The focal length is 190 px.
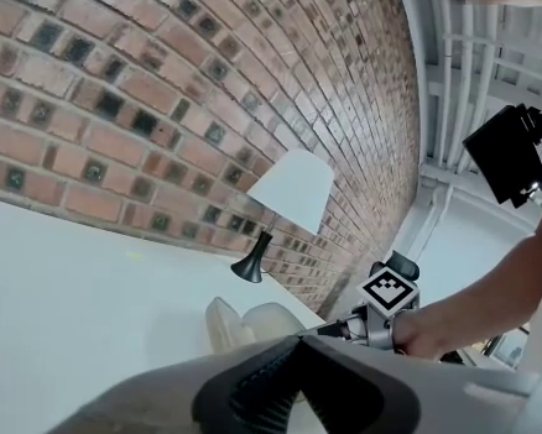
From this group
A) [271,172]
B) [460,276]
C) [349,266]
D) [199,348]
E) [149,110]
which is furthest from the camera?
[460,276]

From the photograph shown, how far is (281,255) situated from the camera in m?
0.768

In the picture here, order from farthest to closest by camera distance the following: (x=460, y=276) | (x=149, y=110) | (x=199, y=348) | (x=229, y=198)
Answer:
(x=460, y=276) > (x=229, y=198) > (x=149, y=110) > (x=199, y=348)

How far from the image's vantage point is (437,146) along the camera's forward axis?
6.190 feet

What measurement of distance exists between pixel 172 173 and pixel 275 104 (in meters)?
0.325

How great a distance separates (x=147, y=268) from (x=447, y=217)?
321.8 cm

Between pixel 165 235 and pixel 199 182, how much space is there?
15.4cm

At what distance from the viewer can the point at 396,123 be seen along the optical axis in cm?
102.9

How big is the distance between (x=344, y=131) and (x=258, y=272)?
25.87 inches

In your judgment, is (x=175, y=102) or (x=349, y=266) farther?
(x=349, y=266)

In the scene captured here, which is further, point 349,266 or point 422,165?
point 422,165

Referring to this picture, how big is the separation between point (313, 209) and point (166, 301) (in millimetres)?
362

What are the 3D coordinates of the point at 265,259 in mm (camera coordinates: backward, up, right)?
(-707, -162, -23)

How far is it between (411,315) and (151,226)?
51.7cm

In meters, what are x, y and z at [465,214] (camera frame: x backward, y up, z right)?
(-1.854, 0.119, 2.738)

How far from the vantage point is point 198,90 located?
0.362 meters

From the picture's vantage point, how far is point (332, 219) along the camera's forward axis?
0.933 meters

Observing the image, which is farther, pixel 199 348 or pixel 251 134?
pixel 251 134

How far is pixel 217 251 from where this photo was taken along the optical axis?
551mm

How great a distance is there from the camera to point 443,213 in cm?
198.7

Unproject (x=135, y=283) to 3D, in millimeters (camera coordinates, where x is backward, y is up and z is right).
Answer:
(-255, -100, -218)

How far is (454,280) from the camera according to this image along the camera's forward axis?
172.3cm

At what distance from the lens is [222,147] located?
0.449m
